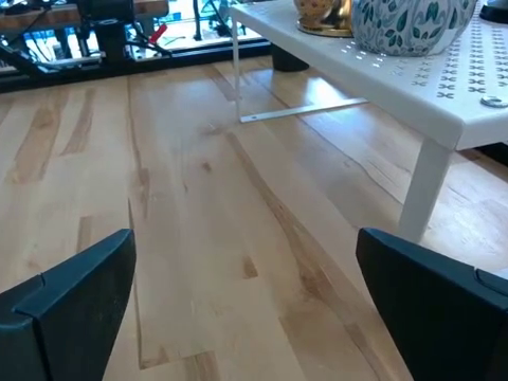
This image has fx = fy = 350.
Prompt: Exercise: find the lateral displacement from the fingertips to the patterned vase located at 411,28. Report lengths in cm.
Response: right by 8.7 cm

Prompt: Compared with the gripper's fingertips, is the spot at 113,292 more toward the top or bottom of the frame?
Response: bottom

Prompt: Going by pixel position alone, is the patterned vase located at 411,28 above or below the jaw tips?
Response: above

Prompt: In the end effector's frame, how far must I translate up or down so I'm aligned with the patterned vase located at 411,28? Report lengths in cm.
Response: up by 7.3 cm

